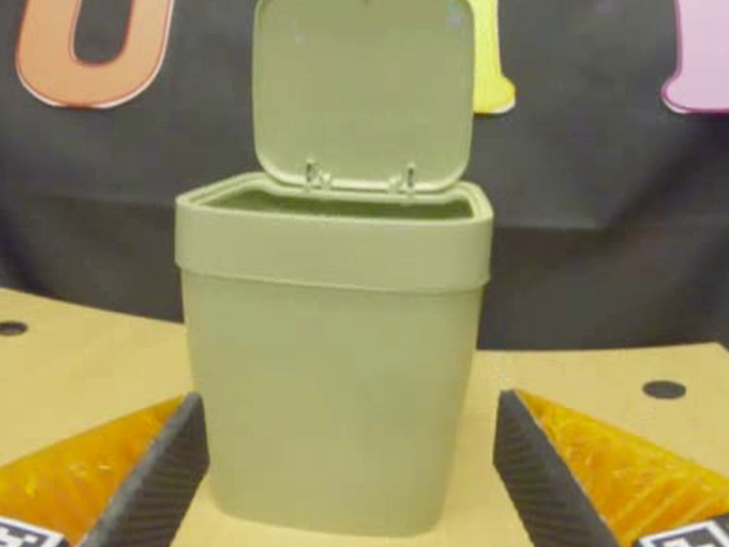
The picture puts the bench at x=694, y=423 at a depth of 593 mm.
The distance between the lens and the green garbage bin at x=333, y=367 is 386 mm.
Comparing pixel x=566, y=72 with pixel x=344, y=446, the object at greater depth is pixel x=566, y=72.
In this image, the depth of pixel x=314, y=117 is roughly 515 mm.
From where the picture was taken, pixel x=286, y=220 is about 352 mm away.
A string stretched from pixel x=314, y=117 to the green garbage bin at x=333, y=367 would measure 262 mm.
